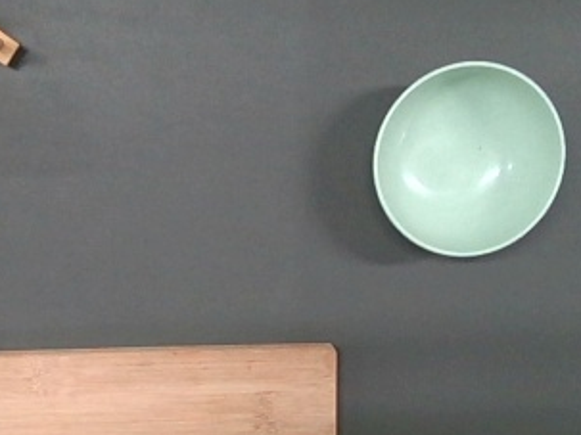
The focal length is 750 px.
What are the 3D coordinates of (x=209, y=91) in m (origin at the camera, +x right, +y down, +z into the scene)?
(-0.062, -0.095, 0.577)

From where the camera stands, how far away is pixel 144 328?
588mm

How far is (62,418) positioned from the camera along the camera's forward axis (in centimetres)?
57.3

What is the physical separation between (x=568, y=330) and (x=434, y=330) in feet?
0.36

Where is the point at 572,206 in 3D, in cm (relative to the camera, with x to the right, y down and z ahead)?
(21.9, -0.7, 61.7)

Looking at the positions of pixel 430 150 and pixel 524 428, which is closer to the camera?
pixel 430 150

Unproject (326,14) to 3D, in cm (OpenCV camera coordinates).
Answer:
(2.5, -15.0, 58.2)

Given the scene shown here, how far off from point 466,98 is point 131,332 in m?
0.31

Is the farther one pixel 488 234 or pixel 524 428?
pixel 524 428

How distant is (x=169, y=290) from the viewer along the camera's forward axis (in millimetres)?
587

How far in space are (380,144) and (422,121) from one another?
46 mm

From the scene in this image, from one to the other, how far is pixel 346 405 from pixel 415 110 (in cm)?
24.0

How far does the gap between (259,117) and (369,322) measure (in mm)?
185

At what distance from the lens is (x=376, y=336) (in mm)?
609

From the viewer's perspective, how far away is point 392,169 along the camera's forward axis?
57.6 cm

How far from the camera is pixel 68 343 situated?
22.91 inches

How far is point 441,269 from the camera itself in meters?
0.61

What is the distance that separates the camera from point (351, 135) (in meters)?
0.59

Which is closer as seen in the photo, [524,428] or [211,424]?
[211,424]

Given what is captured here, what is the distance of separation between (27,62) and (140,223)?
14.8cm

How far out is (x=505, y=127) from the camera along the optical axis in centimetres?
58.0
